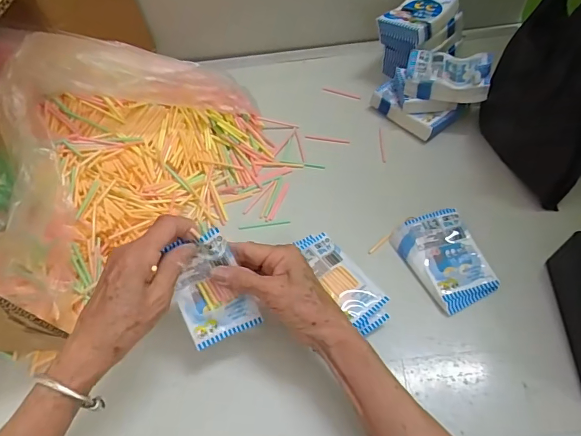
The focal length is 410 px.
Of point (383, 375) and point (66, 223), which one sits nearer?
point (383, 375)

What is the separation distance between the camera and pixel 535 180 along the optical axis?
0.492 metres

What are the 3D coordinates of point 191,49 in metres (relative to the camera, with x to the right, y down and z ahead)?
(-0.190, -0.323, 0.792)

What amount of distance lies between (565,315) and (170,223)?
1.299ft

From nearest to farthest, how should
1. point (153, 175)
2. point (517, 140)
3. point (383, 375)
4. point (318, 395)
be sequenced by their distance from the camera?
point (383, 375) < point (318, 395) < point (517, 140) < point (153, 175)

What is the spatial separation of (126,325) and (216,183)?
280 millimetres

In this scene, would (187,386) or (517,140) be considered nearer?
(187,386)

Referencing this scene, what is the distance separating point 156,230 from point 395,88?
417 mm

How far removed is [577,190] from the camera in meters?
0.505

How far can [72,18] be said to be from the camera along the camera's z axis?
562 millimetres

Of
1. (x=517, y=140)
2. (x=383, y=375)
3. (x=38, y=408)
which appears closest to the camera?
(x=38, y=408)

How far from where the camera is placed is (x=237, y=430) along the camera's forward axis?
0.394 meters

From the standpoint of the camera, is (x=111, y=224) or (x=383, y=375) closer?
(x=383, y=375)

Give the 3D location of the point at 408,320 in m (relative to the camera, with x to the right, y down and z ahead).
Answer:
(0.125, 0.109, 0.440)

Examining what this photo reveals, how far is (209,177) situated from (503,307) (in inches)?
15.03

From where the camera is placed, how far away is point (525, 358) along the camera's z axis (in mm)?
409

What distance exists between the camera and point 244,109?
58.9 cm

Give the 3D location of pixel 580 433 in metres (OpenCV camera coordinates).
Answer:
(0.267, 0.198, 0.381)

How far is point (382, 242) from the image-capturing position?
490 millimetres

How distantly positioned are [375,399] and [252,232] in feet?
0.814

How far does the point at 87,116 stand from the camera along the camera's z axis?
0.562m

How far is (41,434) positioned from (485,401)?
368mm

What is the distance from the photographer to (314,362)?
1.359 ft
